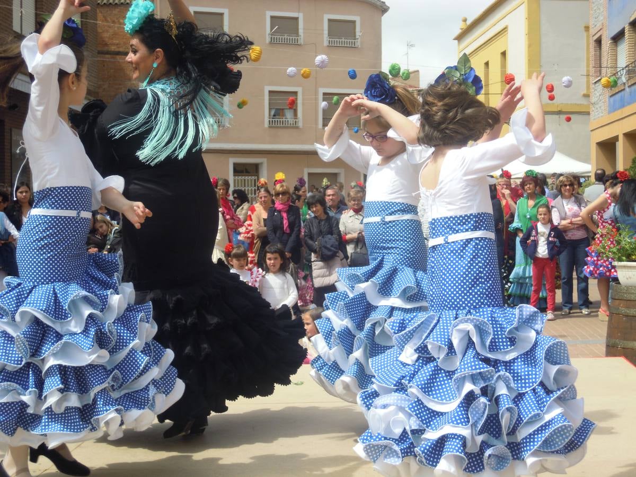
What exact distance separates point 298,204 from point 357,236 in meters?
4.60

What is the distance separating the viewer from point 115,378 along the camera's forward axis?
10.4 ft

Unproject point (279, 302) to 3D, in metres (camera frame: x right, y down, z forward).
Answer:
(-0.37, 0.62, 7.85)

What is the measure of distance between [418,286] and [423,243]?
40 cm

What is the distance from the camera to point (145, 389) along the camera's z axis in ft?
10.6

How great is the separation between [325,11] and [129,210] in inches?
1074

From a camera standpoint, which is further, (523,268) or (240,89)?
(240,89)

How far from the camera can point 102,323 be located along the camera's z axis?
3191mm

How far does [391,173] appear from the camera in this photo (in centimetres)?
440

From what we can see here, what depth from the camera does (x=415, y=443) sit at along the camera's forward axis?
297 cm

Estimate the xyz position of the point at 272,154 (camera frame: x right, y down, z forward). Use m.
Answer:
(-1.65, -3.06, 29.53)

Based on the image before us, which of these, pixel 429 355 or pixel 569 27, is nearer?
pixel 429 355

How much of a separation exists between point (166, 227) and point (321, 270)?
565 cm

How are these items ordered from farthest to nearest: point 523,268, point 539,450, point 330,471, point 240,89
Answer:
point 240,89
point 523,268
point 330,471
point 539,450

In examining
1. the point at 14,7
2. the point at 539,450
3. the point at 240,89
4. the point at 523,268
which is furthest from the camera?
the point at 240,89

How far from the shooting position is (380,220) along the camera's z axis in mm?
4398

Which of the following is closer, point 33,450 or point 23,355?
point 23,355

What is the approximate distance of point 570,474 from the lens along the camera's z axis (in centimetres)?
356

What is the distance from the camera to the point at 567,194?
34.8 feet

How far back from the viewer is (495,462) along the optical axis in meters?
2.89

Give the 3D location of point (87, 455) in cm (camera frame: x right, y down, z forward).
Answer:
(-112, 105, 393)

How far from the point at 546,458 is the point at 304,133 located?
2712cm

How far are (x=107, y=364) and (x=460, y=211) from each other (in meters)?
1.53
